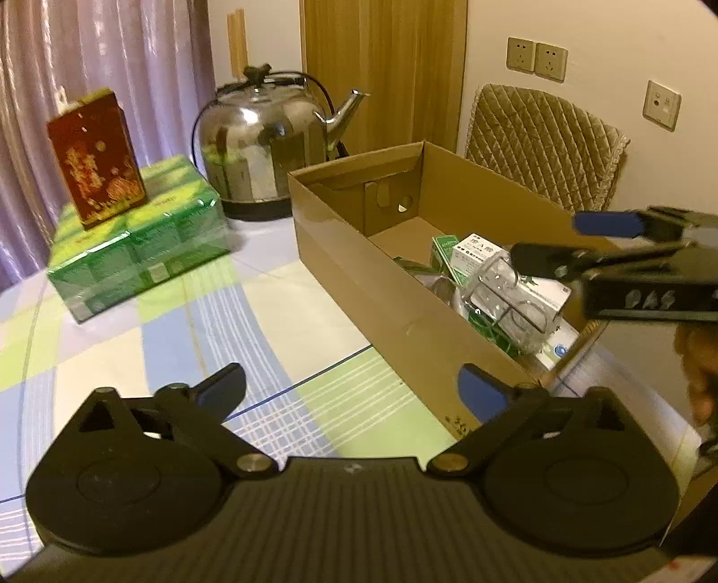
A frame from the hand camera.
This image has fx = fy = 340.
camera proximity the spot at pixel 488,141 vs the spot at pixel 324,353:
The spot at pixel 324,353.
depth to the spot at pixel 254,12:
24.2 inches.
measured depth of the spot at pixel 521,39:
23.4 inches.
distance camera to the spot at pixel 111,148:
12.5 inches.
the spot at pixel 143,204 compared to the spot at pixel 588,447, nearer:
The spot at pixel 588,447.
true distance the spot at pixel 488,141 to the spot at pixel 143,204:
31.3 inches.
